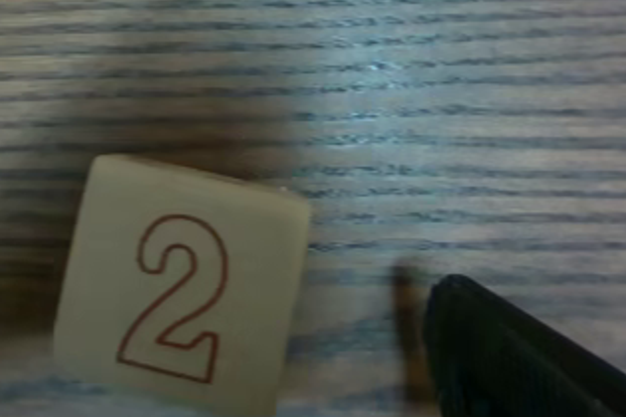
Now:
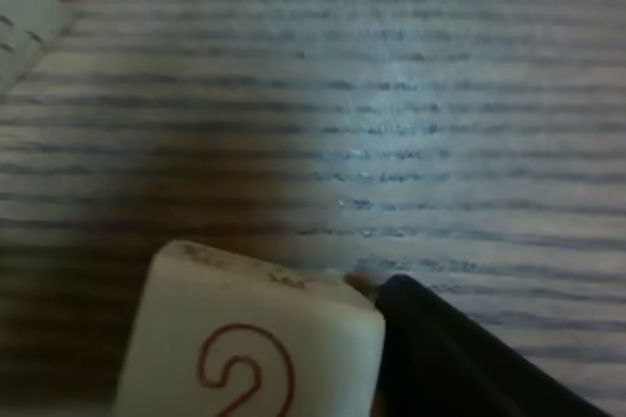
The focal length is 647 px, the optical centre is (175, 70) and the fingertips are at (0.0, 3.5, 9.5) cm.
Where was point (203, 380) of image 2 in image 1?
[143, 267]
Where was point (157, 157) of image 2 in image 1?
[107, 80]
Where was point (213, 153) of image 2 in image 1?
[159, 74]
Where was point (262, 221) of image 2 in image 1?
[208, 136]
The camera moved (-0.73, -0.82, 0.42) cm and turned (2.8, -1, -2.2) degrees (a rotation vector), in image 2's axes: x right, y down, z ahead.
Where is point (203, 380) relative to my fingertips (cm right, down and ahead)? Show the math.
Match in image 1: (143, 267)
Lens distortion: small
Without the rotation = (143, 267) rotated by (-2.8, 1, 2.2) degrees = (146, 301)
Disparity in y = 301 - 380 = -79 px
Pixels from centre = 301 - 70 = 231 px
Depth = (focal length * move down - pixels from centre * move ahead) / disparity = (647 * (-0.82) - 231 * 0.42) / (-79) = (-530.54 - 97.02) / (-79) = -627.56 / (-79) = 7.9 cm
Right of the camera = (x - centre x) * depth / focal length = (203 - 175) * 7.9 / 647 = 0.3 cm
Down from the camera = (y - centre y) * depth / focal length = (380 - 70) * 7.9 / 647 = 3.8 cm
Offset = (right, down, depth) - fingertips = (0.3, 3.8, 7.9) - (0.0, 3.5, 9.5) = (0.3, 0.3, -1.6) cm
If I closed now, would that point be between the fingertips? yes
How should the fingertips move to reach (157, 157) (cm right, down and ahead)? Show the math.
Match in image 1: (107, 80)
Lens distortion: small
Without the rotation = (107, 80) rotated by (-2.8, 1, 2.2) degrees = (117, 109)
Disparity in y = 109 - 157 = -48 px
Pixels from centre = 109 - 70 = 39 px
Depth = (focal length * move down - pixels from centre * move ahead) / disparity = (647 * (-0.82) - 39 * 0.42) / (-48) = (-530.54 - 16.38) / (-48) = -546.92 / (-48) = 11.4 cm
Right of the camera = (x - centre x) * depth / focal length = (157 - 175) * 11.4 / 647 = -0.3 cm
Down from the camera = (y - centre y) * depth / focal length = (157 - 70) * 11.4 / 647 = 1.5 cm
Offset = (right, down, depth) - fingertips = (-0.3, 1.5, 11.4) - (0.0, 3.5, 9.5) = (-0.3, -2.0, 1.9) cm
If I closed now, would that point be between the fingertips? no
